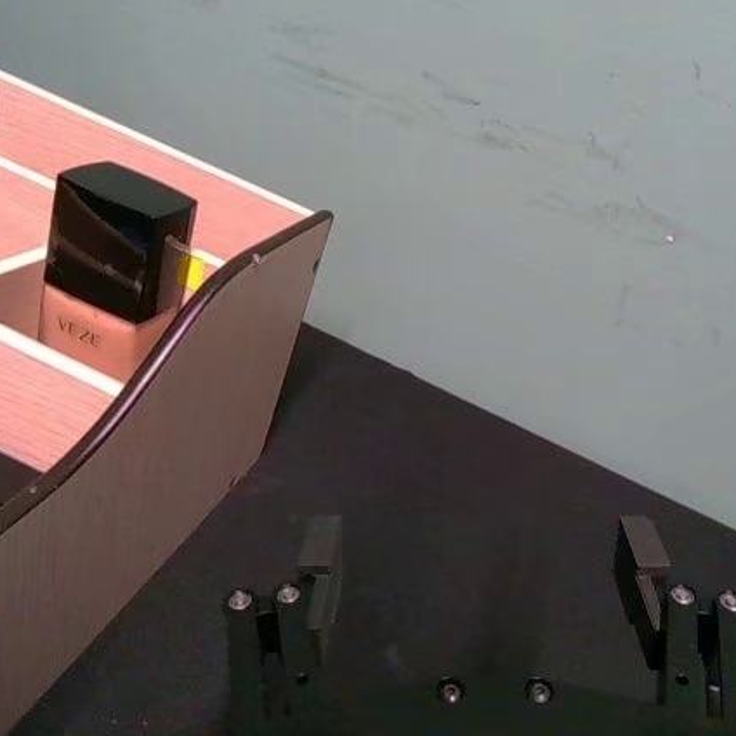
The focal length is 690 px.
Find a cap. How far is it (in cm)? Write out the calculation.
Position in the image: (118, 236)
Edge pixels: (108, 311), (129, 170)
Apparent span = √((129 − 108)² + (311 − 170)²) = 143 px
True span ≈ 4.8 cm
Distance = focal length × true span ÷ apparent span = 690 × 4.8 ÷ 143 = 23.2 cm
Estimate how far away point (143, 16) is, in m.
0.45
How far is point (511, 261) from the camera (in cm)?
44.1
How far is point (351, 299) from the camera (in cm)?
48.2
